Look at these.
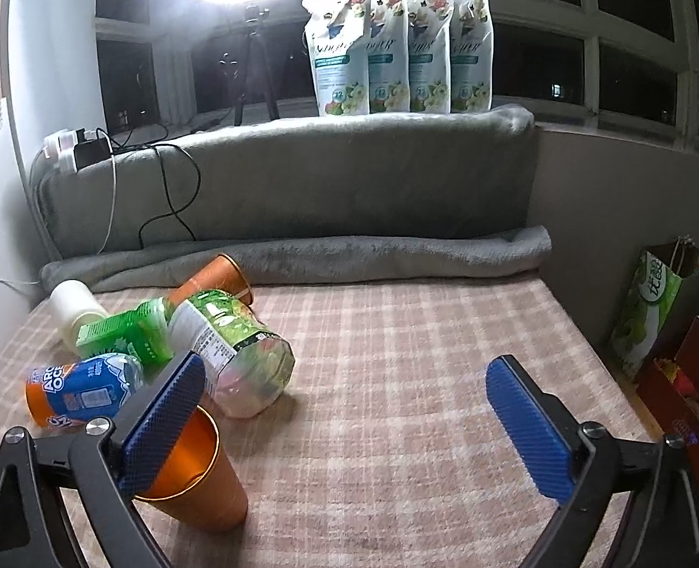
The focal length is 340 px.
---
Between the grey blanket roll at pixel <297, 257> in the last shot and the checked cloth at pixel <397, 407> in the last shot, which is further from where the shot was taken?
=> The grey blanket roll.
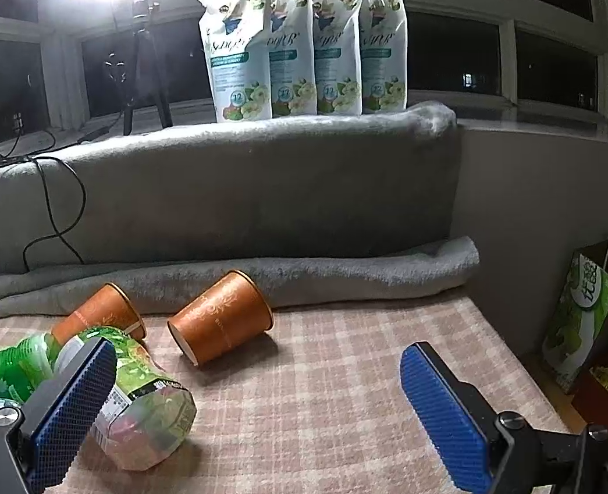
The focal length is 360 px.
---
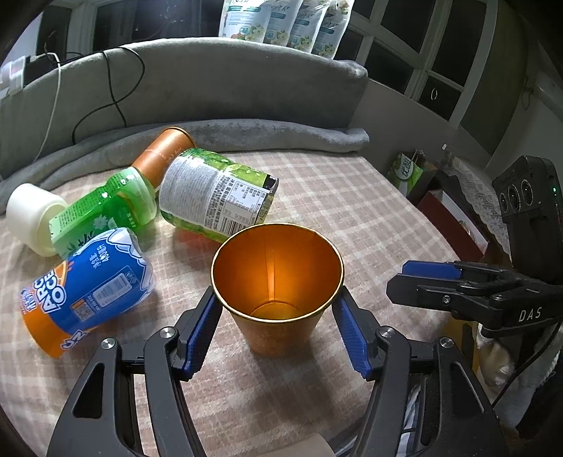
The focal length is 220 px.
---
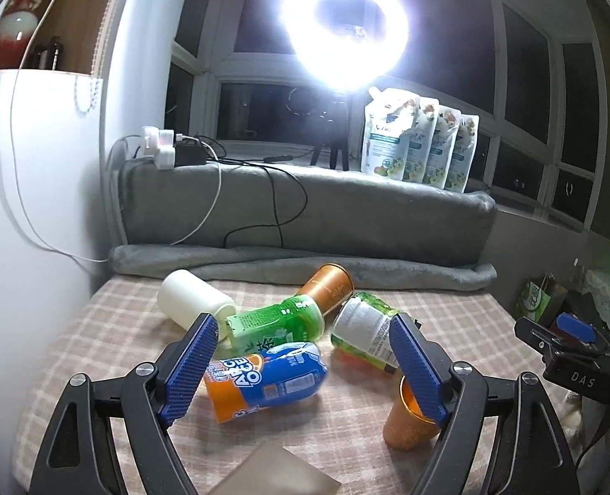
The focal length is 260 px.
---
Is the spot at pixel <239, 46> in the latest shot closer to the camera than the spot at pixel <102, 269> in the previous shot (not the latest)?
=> No.
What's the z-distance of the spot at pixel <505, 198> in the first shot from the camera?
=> Approx. 424 mm.
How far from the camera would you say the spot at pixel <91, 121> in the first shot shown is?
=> Approx. 578 mm.
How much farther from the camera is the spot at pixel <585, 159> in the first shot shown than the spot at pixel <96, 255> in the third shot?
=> 274 mm.
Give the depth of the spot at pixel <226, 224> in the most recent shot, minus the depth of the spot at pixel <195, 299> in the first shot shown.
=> 182 mm.
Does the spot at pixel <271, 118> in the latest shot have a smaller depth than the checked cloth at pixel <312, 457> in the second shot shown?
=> No.
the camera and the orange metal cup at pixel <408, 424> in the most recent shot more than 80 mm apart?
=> Yes.
